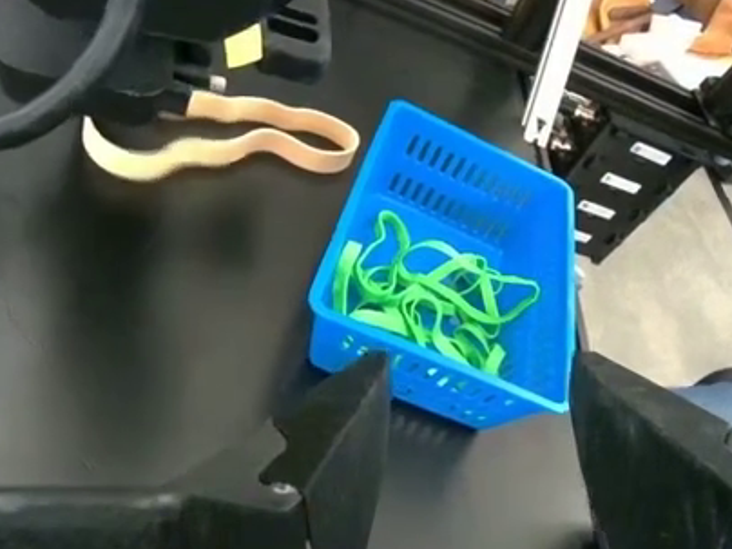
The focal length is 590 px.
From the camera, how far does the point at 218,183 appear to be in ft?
1.026

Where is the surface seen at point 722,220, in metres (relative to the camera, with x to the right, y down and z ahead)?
(1.377, -0.212, 2.140)

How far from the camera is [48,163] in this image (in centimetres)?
28.4

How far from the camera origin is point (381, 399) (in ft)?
0.298

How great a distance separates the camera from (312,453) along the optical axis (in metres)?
0.068

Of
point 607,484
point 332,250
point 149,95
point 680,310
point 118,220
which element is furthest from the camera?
point 680,310

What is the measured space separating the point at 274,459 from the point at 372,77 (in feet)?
1.282

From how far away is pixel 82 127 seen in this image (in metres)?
0.304

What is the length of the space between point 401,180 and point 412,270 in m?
0.056

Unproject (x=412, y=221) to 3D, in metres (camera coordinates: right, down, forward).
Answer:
(0.027, -0.030, 0.340)

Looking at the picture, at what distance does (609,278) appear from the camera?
1675mm

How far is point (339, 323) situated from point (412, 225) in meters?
0.136

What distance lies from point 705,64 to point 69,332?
3.762ft

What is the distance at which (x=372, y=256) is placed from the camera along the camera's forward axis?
12.29 inches

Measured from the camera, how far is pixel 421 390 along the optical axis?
0.812 feet

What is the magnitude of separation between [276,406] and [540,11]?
0.403 metres

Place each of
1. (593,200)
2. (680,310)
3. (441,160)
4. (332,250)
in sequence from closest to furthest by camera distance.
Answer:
(332,250) < (441,160) < (593,200) < (680,310)

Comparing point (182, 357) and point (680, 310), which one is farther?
point (680, 310)

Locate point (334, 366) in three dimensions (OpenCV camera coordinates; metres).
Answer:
(-0.013, 0.040, 0.256)

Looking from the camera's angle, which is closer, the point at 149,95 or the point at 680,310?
the point at 149,95

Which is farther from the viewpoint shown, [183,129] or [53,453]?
[183,129]

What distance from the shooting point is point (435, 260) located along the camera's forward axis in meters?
0.327

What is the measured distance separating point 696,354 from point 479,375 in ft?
5.514
